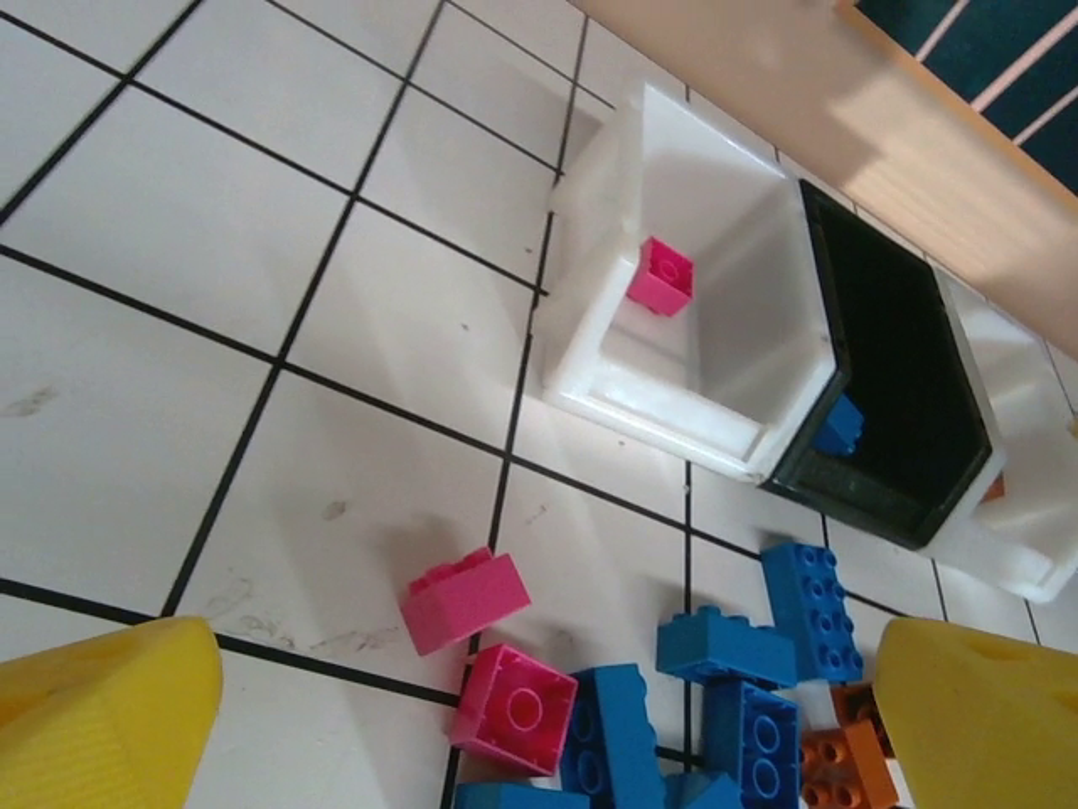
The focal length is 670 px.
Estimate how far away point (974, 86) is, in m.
0.53
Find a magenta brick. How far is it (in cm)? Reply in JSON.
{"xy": [661, 285], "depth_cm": 35.9}
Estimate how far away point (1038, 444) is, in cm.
43.8
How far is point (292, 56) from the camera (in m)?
0.33
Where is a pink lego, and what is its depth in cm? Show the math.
Location: (514, 712)
Edge pixels: (463, 692), (566, 729)
Size in the image = sqrt((566 - 463)^2 + (729 - 692)^2) = 109 px
True size ≈ 3.6 cm
Distance = focal length * true size / size in the image = 670 * 3.6 / 109 = 22.1 cm
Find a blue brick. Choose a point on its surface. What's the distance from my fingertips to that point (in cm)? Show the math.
Where the fingertips would meet: at (545, 651), depth ≈ 9.4 cm
Blue brick: at (805, 594), depth ≈ 31.4 cm
Forward = object depth - fingertip depth = 31.4 - 9.4 = 22.0 cm
Right of the fingertips ≈ 12.7 cm
Down from the fingertips ≈ 5.4 cm
Total distance = sqrt(forward^2 + right^2 + down^2) = sqrt(22.0^2 + 12.7^2 + 5.4^2) = 26.0 cm
